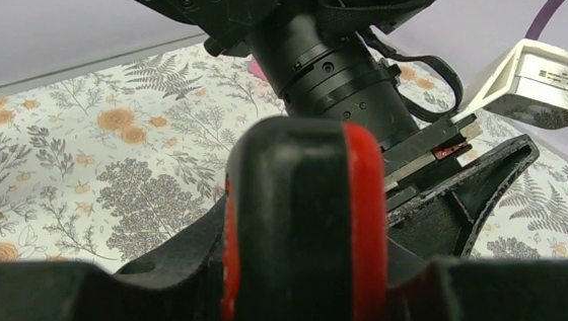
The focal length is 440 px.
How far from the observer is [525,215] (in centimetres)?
52.0

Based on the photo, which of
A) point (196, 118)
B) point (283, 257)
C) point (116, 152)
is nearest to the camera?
point (283, 257)

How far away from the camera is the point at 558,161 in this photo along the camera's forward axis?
59.5 cm

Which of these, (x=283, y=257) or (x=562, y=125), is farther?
(x=562, y=125)

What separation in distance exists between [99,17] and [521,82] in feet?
2.212

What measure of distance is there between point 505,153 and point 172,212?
36.7 cm

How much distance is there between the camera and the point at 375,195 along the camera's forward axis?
0.216 feet

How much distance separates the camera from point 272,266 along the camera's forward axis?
0.203ft

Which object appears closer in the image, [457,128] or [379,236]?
[379,236]

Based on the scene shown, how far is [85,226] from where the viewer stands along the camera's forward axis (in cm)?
45.2

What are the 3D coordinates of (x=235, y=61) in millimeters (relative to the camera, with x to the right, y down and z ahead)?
(-77, -159, 692)

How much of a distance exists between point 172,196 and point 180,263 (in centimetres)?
42.4

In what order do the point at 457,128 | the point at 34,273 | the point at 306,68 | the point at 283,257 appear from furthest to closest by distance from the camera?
the point at 306,68 > the point at 457,128 > the point at 283,257 > the point at 34,273

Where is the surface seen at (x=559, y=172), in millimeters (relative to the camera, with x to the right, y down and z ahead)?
(365, 16, 580)

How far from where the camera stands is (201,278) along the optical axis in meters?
0.071

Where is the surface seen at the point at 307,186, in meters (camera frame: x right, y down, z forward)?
(0.003, 0.004, 0.063)

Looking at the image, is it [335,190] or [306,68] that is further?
[306,68]

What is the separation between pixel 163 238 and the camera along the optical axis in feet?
1.482

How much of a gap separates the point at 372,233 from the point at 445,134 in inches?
5.88

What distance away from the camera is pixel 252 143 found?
66mm

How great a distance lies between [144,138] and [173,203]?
0.377 feet

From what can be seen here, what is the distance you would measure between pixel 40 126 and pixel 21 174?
85 millimetres

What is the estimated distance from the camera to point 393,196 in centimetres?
18.4
